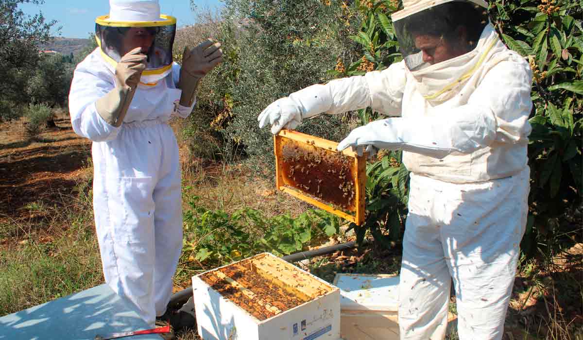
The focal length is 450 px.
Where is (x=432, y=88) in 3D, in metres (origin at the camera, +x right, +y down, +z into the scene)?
(0.75, -0.44, 2.39)

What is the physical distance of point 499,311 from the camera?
7.95ft

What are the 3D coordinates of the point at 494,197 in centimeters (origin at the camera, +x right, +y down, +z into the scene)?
(107, 15, 236)

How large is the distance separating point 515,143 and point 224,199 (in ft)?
13.5

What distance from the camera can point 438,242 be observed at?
2.68 meters

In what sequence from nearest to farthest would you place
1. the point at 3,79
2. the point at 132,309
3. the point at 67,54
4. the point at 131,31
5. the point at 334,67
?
the point at 132,309 → the point at 131,31 → the point at 334,67 → the point at 3,79 → the point at 67,54

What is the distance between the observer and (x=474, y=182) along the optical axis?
2.40 meters

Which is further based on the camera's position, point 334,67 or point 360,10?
point 334,67

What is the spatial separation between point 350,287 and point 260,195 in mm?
3570

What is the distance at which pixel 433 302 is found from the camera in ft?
9.14

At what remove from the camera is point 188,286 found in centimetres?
413

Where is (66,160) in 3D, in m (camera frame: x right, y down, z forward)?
(-5.30, -0.23, 10.55)

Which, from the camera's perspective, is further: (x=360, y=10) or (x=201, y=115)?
(x=201, y=115)

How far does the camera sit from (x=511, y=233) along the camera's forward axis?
7.84 ft

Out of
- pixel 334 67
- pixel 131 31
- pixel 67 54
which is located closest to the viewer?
pixel 131 31

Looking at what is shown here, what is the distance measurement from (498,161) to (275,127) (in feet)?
4.50

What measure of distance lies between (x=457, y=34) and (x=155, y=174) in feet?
6.60

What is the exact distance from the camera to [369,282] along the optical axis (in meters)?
3.45

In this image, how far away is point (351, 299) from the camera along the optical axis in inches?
125

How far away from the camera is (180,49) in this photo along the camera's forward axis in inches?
414

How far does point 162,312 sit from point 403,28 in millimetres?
2606

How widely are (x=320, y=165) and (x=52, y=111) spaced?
15636 mm

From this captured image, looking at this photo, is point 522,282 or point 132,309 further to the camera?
point 522,282
